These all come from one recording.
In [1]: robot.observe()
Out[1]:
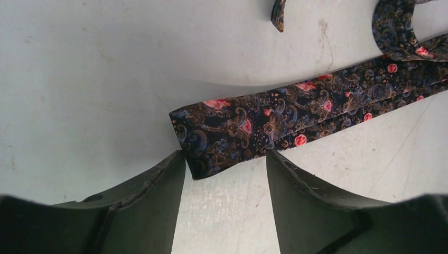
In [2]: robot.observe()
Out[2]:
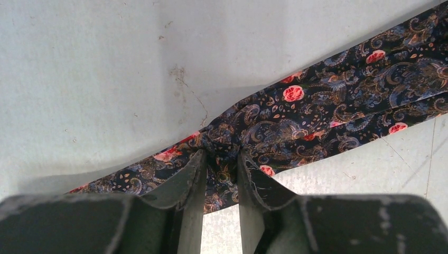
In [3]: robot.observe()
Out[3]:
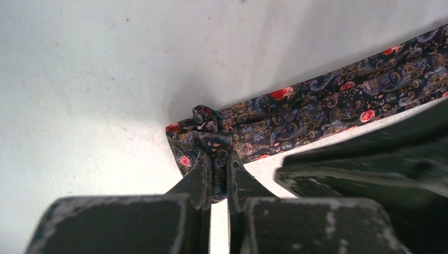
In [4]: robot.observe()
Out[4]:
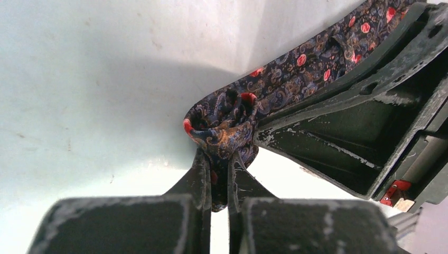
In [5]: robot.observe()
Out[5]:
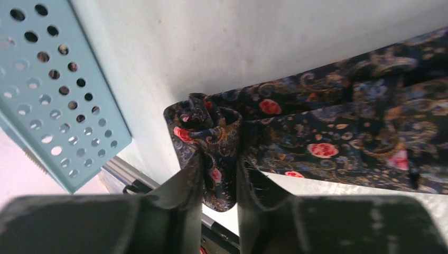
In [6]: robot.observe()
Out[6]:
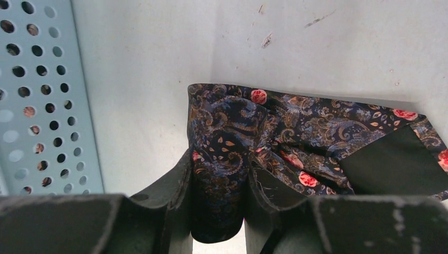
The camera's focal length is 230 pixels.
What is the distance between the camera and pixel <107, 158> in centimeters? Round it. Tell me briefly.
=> Maybe 23 cm.
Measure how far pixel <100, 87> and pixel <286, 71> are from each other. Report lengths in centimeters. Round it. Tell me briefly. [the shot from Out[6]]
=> Around 17 cm.
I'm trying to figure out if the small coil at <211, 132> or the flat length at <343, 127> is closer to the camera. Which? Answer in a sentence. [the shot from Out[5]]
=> The flat length is the nearer one.
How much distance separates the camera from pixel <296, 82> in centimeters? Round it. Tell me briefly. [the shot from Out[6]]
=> Looks like 15 cm.
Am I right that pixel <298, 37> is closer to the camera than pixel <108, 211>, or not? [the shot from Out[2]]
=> No.
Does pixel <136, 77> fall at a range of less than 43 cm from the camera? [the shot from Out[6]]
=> Yes.
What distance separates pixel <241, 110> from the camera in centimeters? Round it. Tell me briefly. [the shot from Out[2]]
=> 14 cm.
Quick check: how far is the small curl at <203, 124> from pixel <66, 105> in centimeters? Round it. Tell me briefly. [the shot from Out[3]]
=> 9 cm or so.
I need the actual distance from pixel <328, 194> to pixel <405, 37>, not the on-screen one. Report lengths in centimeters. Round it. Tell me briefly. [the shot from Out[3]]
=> Approximately 14 cm.
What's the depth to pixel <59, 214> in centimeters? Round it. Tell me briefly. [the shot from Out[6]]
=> About 3 cm from the camera.
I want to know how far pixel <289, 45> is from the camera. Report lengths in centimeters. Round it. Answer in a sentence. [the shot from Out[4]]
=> Pixel <289, 45> sits about 20 cm away.
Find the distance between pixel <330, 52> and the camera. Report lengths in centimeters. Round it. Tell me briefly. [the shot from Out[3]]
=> Close to 17 cm.
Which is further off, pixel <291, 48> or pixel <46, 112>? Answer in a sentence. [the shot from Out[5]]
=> That would be pixel <46, 112>.
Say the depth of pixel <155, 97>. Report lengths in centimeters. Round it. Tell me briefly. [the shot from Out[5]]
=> 19 cm, roughly.
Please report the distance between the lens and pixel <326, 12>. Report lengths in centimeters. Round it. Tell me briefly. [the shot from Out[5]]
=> 8 cm.
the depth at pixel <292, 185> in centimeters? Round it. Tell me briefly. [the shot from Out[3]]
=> Maybe 14 cm.
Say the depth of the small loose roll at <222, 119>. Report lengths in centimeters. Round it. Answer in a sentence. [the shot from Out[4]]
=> It's roughly 13 cm from the lens.
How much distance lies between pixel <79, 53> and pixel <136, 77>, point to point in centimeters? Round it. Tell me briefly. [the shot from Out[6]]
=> Roughly 7 cm in a straight line.
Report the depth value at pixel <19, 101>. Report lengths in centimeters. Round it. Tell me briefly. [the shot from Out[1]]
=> Roughly 11 cm from the viewpoint.
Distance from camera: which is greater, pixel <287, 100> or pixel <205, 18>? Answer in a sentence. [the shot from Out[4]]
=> That would be pixel <287, 100>.
